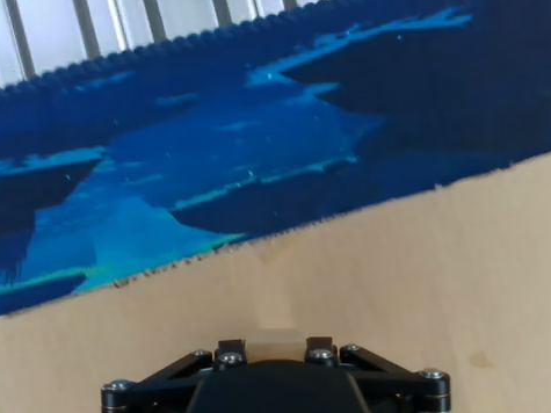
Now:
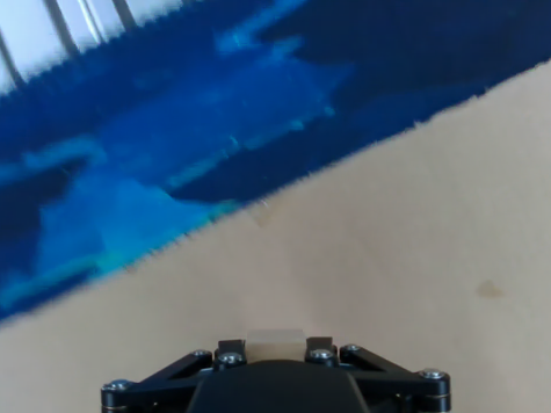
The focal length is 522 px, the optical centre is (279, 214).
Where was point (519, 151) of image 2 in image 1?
[533, 231]
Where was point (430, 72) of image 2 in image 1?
[458, 137]
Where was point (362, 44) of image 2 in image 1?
[394, 97]
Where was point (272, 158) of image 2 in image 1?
[285, 197]
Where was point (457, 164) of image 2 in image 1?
[471, 234]
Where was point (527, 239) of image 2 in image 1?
[527, 320]
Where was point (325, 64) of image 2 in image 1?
[354, 111]
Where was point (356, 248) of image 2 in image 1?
[357, 303]
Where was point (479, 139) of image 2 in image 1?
[496, 213]
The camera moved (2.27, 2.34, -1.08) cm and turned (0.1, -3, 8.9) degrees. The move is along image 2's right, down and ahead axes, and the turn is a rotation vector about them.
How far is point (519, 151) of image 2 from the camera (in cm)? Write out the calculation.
Same point in image 1: (533, 231)
Lens distortion: small
With the camera's turn undone = (533, 231) rotated by (-0.1, 3, -8.9) degrees = (567, 190)
Parallax in x = 567 − 519 = 48 px
Pixels from centre = 567 − 279 = 288 px
Depth = (focal length × move right − pixels from centre × move ahead) / parallax = (522 × 2.27 − 288 × (-1.08)) / 48 = (1184.94 − (-311.04)) / 48 = 1495.98 / 48 = 31.2 cm
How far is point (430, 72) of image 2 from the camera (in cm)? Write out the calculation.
Same point in image 1: (458, 137)
Lens distortion: small
With the camera's turn undone = (458, 137) rotated by (-0.1, 3, -8.9) degrees = (475, 107)
Parallax in x = 475 − 430 = 45 px
Pixels from centre = 475 − 279 = 196 px
Depth = (focal length × move right − pixels from centre × move ahead) / parallax = (522 × 2.27 − 196 × (-1.08)) / 45 = (1184.94 − (-211.68)) / 45 = 1396.62 / 45 = 31.0 cm
